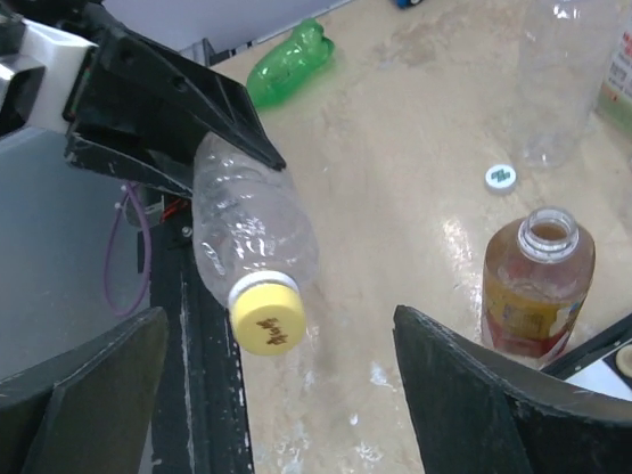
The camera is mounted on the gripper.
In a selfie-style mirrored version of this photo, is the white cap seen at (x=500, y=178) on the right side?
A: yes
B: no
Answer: B: no
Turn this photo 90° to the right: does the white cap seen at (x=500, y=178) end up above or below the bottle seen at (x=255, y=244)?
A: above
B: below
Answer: B: below
